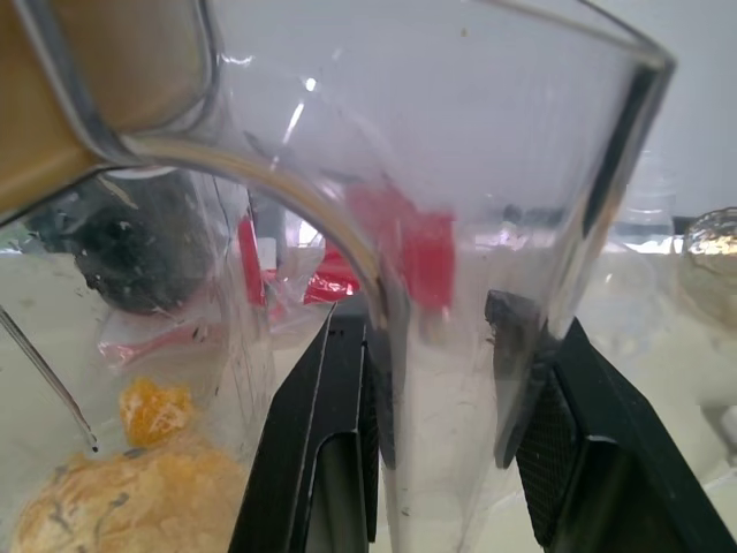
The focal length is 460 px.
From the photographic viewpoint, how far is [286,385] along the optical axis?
0.217 ft

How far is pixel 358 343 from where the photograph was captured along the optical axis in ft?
0.234

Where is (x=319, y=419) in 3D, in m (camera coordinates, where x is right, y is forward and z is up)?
(-0.006, 0.061, -0.019)

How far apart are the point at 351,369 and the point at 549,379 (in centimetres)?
2.9

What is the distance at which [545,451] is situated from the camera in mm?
67

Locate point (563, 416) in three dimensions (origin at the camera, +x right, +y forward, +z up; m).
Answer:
(0.027, 0.062, -0.019)

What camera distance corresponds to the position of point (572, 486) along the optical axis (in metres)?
0.061

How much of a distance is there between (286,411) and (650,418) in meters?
0.051

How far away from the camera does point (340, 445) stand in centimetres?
6.0

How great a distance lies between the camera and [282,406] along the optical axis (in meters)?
0.063

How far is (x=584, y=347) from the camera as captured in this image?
7.2 centimetres

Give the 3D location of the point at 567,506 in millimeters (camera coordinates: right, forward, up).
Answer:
(28, 63, -32)

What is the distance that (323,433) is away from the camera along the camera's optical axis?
0.060 metres

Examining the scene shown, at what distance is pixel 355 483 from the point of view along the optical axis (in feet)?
0.208
